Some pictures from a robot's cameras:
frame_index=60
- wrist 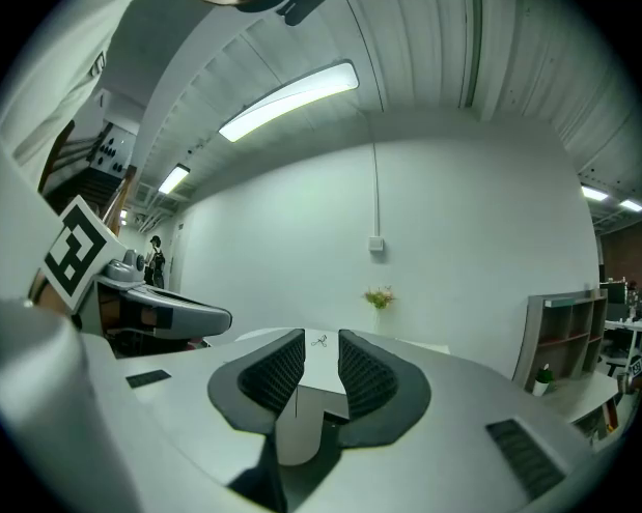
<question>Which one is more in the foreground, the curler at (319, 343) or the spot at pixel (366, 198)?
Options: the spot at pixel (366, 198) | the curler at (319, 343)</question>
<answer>the curler at (319, 343)</answer>
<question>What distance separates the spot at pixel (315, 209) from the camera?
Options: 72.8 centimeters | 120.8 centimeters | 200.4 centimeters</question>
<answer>120.8 centimeters</answer>
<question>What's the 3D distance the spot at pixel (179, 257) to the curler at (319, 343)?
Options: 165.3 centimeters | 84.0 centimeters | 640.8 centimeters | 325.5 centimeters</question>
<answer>325.5 centimeters</answer>
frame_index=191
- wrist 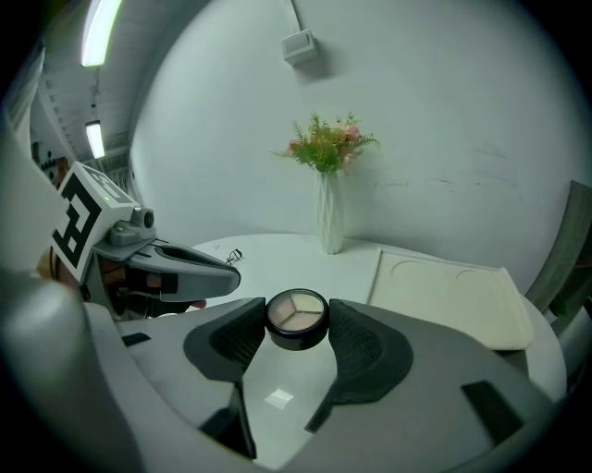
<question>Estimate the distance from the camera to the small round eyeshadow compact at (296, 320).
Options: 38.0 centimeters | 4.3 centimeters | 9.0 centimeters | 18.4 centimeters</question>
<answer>9.0 centimeters</answer>
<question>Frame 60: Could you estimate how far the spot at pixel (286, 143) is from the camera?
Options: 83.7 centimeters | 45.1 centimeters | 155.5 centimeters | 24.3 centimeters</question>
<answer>155.5 centimeters</answer>
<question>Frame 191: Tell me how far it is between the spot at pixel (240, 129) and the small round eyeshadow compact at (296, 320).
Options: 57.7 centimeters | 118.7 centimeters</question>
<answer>57.7 centimeters</answer>
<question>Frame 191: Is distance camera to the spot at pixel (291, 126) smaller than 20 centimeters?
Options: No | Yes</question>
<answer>No</answer>
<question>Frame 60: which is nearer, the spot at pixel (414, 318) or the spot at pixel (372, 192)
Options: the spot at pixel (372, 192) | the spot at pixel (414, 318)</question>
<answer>the spot at pixel (414, 318)</answer>
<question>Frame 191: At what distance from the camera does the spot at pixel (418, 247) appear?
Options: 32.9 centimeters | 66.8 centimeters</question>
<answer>32.9 centimeters</answer>
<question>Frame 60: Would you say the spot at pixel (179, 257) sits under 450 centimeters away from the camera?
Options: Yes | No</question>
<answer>Yes</answer>
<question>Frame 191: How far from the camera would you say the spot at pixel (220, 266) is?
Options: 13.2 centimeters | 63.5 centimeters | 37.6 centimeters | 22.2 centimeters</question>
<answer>13.2 centimeters</answer>
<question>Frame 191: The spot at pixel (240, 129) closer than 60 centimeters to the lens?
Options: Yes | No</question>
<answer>Yes</answer>
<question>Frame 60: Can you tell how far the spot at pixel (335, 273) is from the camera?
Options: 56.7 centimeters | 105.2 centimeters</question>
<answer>105.2 centimeters</answer>
